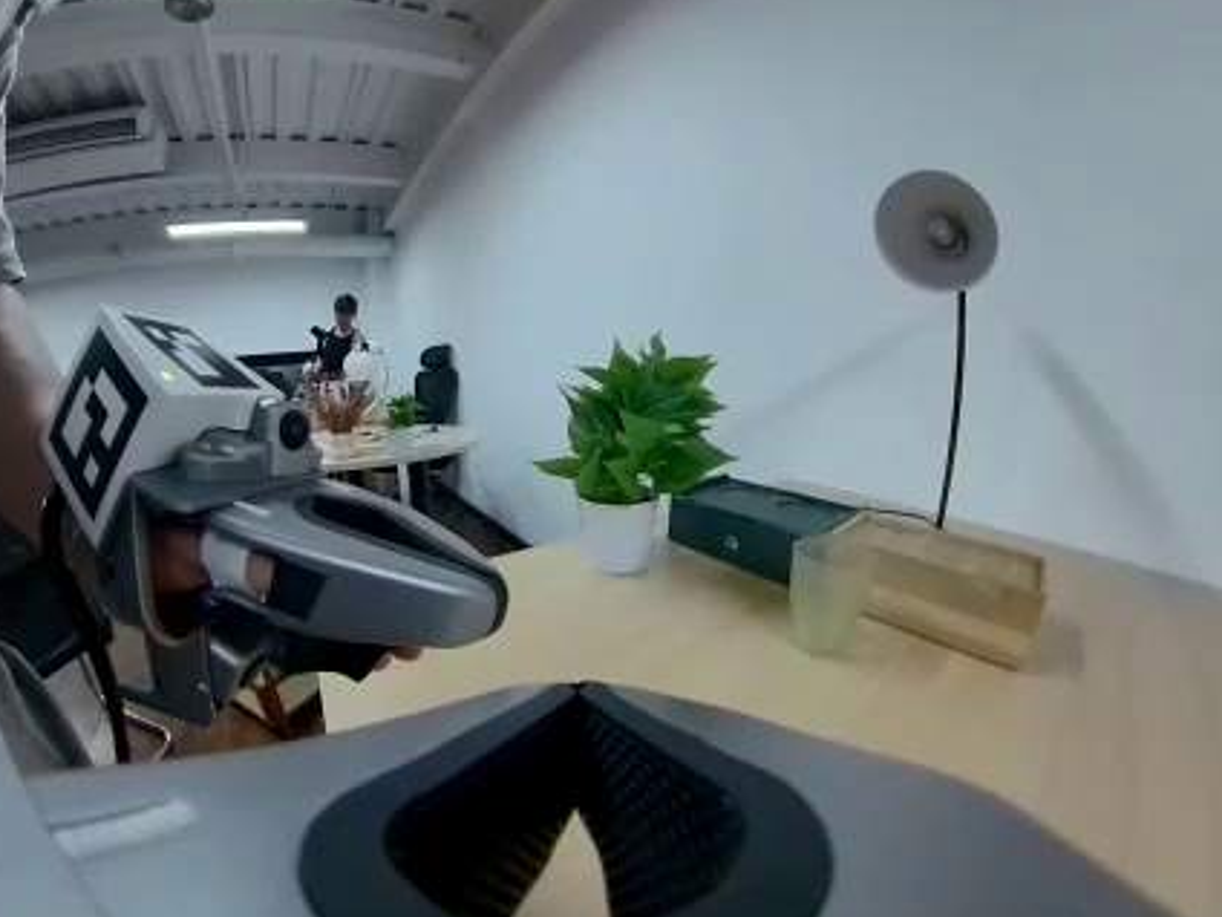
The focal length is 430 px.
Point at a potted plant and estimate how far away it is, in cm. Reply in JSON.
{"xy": [641, 442], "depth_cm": 43.4}
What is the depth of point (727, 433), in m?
1.093
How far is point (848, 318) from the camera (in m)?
0.783
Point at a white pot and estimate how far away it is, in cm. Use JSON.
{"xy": [621, 534], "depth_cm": 51.6}
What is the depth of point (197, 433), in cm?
13.4
